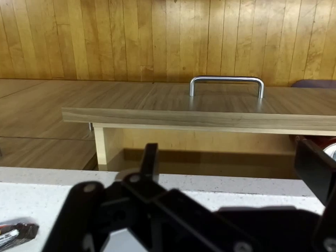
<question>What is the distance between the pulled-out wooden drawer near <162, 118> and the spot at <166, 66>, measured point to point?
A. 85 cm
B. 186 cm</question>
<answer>A</answer>
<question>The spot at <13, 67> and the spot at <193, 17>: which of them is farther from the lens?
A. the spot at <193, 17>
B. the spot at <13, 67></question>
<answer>B</answer>
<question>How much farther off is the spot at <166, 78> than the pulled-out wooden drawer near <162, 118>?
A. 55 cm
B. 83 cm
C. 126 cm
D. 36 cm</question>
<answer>B</answer>
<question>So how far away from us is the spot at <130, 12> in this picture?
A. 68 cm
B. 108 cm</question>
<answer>B</answer>
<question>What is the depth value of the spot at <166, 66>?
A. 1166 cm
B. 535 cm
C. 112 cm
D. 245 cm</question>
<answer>C</answer>
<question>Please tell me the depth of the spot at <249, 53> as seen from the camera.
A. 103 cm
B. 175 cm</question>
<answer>A</answer>
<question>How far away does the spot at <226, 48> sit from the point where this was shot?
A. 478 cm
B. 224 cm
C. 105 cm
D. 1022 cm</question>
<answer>C</answer>
